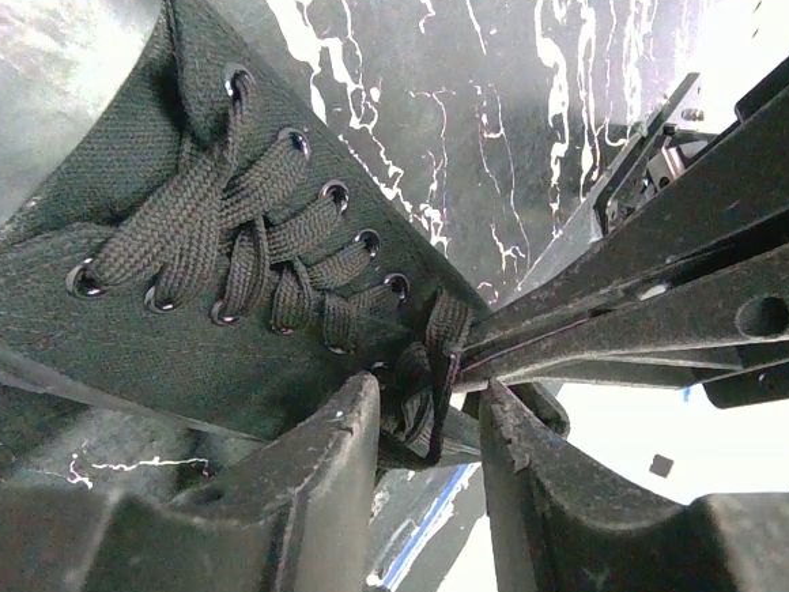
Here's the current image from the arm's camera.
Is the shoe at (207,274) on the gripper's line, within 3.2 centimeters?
no

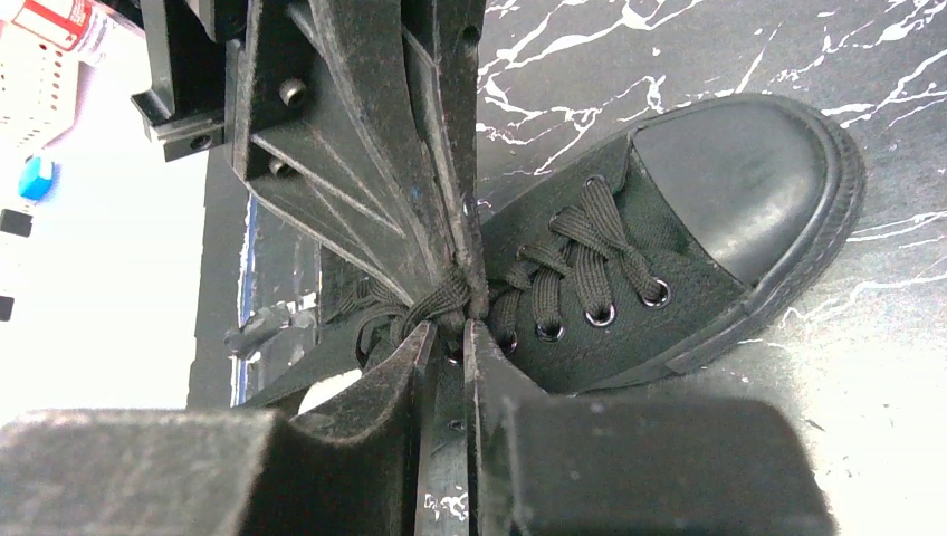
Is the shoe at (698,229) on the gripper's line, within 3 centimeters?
no

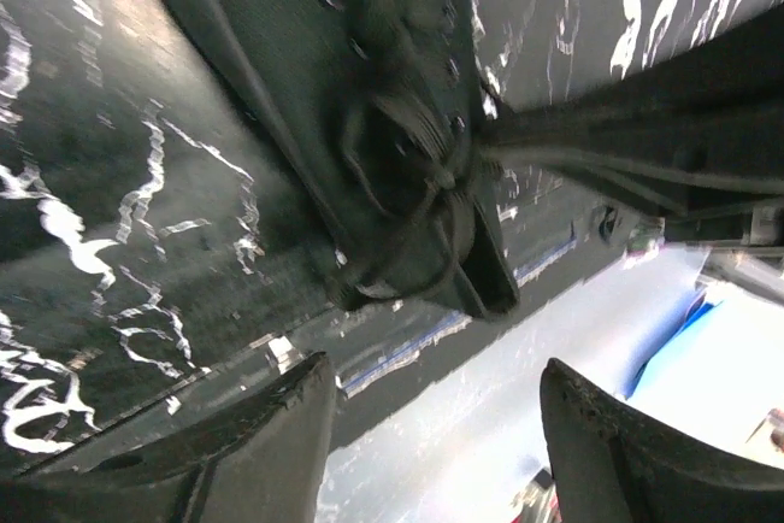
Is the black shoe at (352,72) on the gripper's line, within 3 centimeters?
no

